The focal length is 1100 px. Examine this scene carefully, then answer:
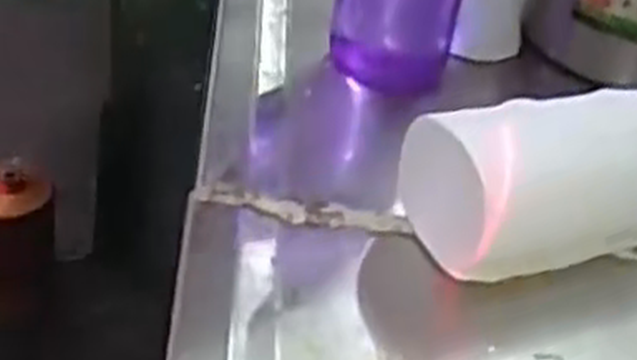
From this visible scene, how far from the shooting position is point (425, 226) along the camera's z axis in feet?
1.698

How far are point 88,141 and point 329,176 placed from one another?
2.852ft

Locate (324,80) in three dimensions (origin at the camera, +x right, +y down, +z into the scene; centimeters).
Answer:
(0.3, -5.7, 63.4)

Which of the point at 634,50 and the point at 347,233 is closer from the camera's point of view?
the point at 347,233

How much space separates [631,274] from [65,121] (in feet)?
3.447

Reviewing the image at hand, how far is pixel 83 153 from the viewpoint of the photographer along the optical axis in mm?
1498

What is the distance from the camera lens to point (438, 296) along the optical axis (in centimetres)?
51.6

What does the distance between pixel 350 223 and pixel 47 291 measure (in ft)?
3.071

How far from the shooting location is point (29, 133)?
1510mm

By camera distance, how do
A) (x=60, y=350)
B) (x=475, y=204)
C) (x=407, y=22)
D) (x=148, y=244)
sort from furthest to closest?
(x=148, y=244)
(x=60, y=350)
(x=407, y=22)
(x=475, y=204)

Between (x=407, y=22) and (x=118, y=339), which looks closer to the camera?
(x=407, y=22)

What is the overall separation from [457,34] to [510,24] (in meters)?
0.035

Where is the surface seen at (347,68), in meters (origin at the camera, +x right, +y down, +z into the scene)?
(0.017, -0.065, 0.642)

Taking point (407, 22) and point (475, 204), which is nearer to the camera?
point (475, 204)

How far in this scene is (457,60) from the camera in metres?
0.659

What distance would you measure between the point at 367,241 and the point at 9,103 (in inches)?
43.16

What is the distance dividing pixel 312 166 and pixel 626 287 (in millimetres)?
211

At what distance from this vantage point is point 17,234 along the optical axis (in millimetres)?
1354

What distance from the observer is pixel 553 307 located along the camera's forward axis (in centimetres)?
52.0

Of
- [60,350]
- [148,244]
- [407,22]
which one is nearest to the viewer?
[407,22]

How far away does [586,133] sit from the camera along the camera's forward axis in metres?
0.526

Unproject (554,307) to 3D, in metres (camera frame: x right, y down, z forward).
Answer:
(0.112, 0.061, 0.520)

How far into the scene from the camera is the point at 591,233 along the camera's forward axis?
52.9 cm
